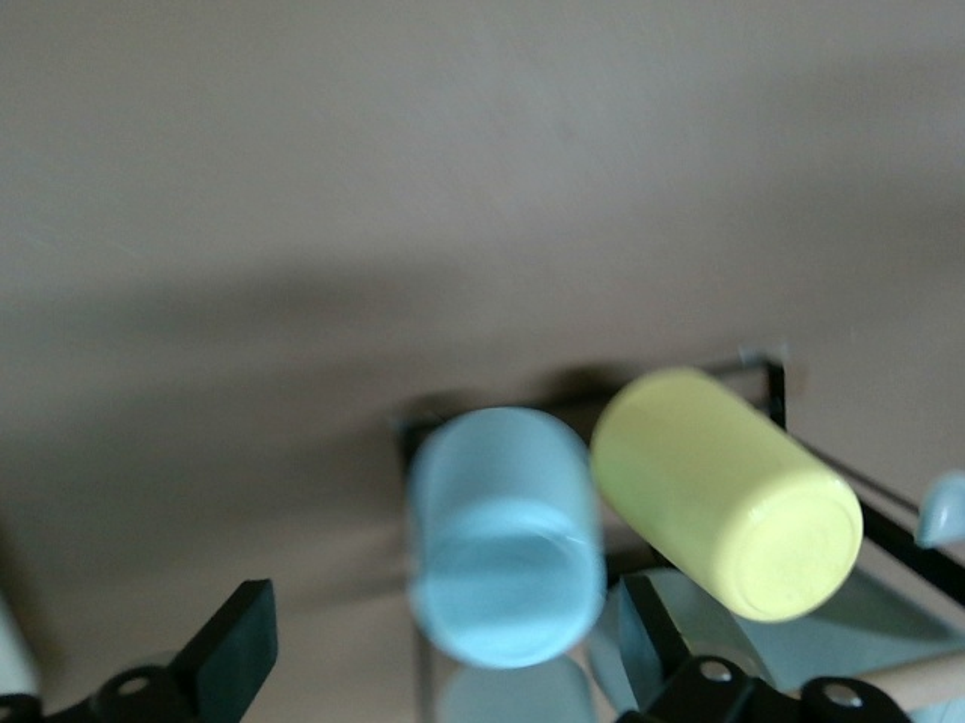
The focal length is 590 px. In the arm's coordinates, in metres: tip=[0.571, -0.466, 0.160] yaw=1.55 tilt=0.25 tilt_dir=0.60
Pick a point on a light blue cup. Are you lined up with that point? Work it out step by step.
Light blue cup: at (507, 588)
Going straight down, the gripper lands at: (447, 566)
Error right in the picture ≈ 0.018 m
Error up in the picture ≈ -0.009 m
Picture right, in the arm's axes = (cos(yaw), sin(yaw)) = (cos(1.55), sin(1.55)) = (0.021, 1.000)
Picture up, in the arm's axes = (-sin(yaw), cos(yaw)) = (-1.000, 0.021)
Move = error right × picture right + error up × picture up = 0.018 × (0.021, 1.000) + (-0.009) × (-1.000, 0.021) = (0.009, 0.018) m
Goal = tip + move = (0.571, -0.466) + (0.009, 0.018) = (0.580, -0.448) m
Distance to move = √(0.009² + 0.018²) = 0.02012 m
Lined up (within 0.02 m)? 0.02012 ≥ 0.02, so no
